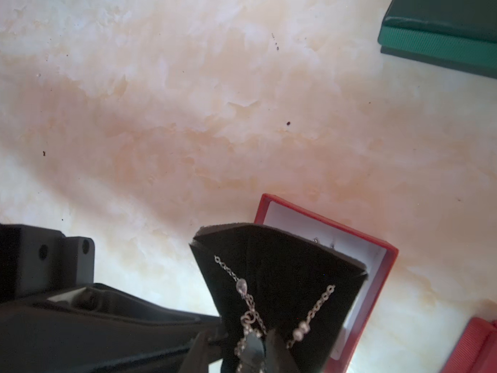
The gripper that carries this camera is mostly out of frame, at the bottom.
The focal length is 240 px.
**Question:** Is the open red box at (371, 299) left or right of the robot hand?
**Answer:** Confirmed: right.

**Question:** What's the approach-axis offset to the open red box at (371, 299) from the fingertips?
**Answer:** Estimated 2.0 in.

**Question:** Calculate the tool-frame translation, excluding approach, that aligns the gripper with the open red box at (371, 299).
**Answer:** Go 3.4 in right and 1.1 in down.

